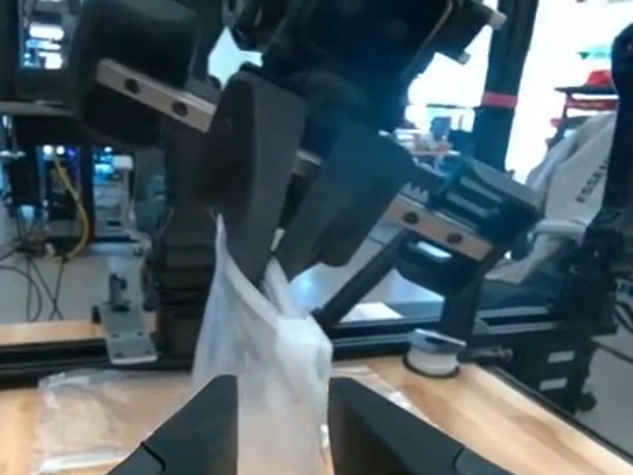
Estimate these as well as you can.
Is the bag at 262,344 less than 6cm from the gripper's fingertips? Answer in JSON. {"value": true}
